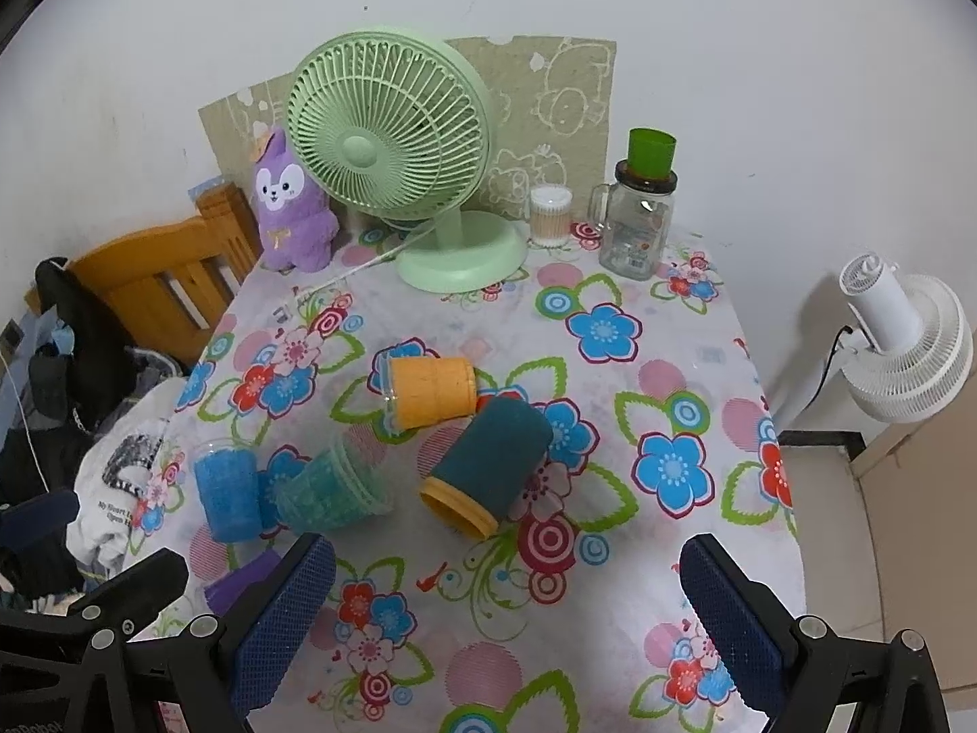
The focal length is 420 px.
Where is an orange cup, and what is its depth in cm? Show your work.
Location: (428, 391)
Opposite edges: (384, 394), (476, 392)
Span in pixels = √((476 - 384)² + (394 - 392)²) = 92 px
True span ≈ 7.9 cm
Depth = focal length × true span / span in pixels = 420 × 7.9 / 92 = 36.1 cm
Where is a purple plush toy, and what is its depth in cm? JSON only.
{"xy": [297, 223], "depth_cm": 47.6}
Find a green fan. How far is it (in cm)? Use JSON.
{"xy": [391, 123], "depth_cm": 26.6}
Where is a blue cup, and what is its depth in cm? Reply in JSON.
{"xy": [226, 467], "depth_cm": 30.7}
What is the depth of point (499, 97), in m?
0.418
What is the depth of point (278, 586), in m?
0.080
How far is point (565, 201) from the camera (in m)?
0.479
